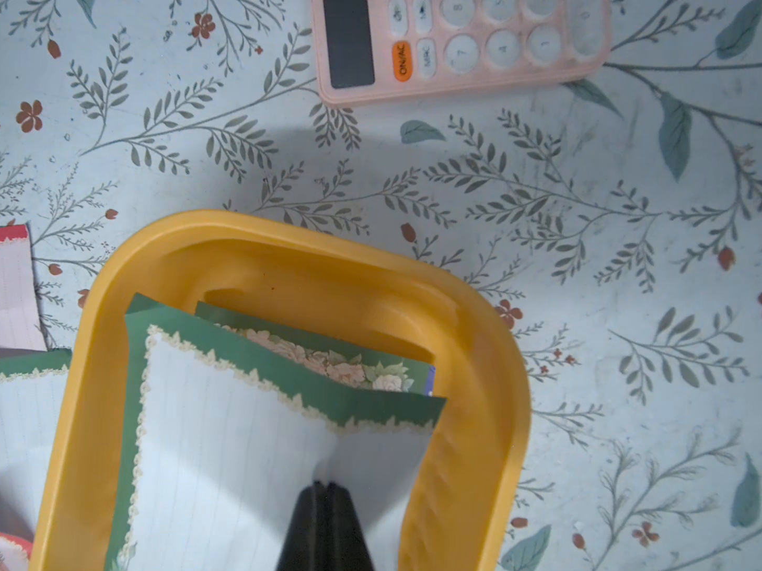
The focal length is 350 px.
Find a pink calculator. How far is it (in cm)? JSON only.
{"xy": [394, 48], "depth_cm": 16.5}
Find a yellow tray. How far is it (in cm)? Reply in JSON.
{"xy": [289, 275], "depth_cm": 18.4}
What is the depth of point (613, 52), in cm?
17.4
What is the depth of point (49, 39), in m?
0.193
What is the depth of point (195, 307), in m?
0.182
